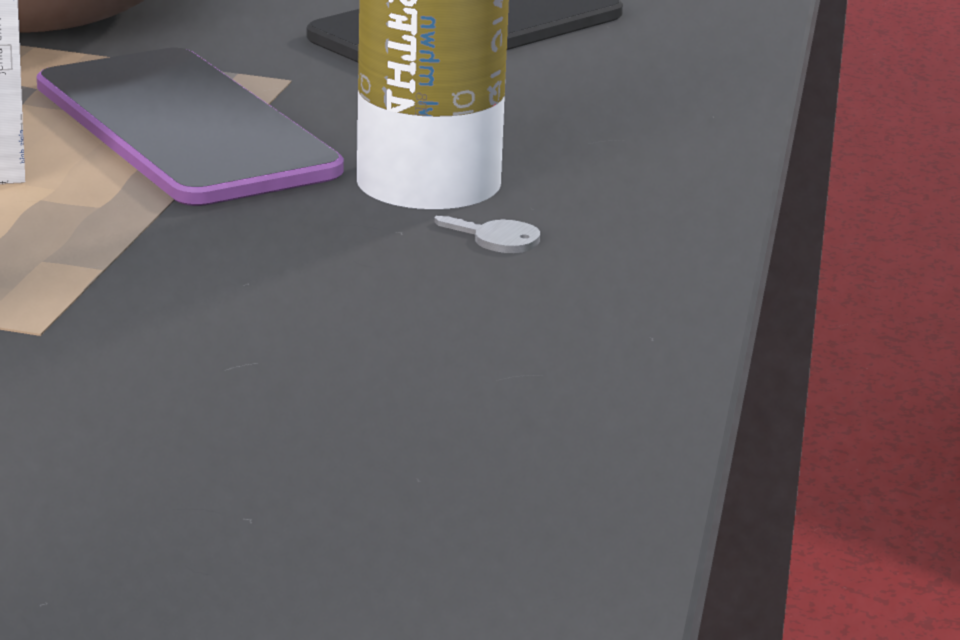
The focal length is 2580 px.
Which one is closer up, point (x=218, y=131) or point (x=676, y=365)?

point (x=676, y=365)

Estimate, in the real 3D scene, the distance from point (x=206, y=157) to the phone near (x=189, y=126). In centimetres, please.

3.6

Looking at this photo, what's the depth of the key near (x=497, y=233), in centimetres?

101.6

